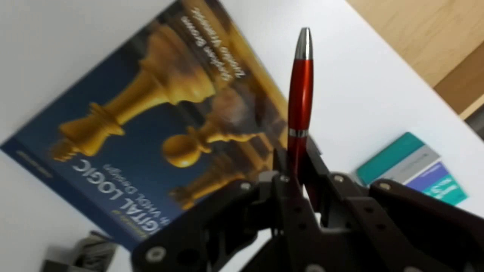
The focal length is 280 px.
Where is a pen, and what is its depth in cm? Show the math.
Location: (301, 90)
Opposite edges: (288, 101), (312, 103)
Apparent span = √((312 − 288)² + (103 − 101)²) = 24 px
True span ≈ 1.3 cm
Depth = focal length × true span ÷ apparent span = 280 × 1.3 ÷ 24 = 15.2 cm
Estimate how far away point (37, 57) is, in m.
0.260
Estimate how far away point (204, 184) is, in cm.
27.3
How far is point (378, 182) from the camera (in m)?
0.123
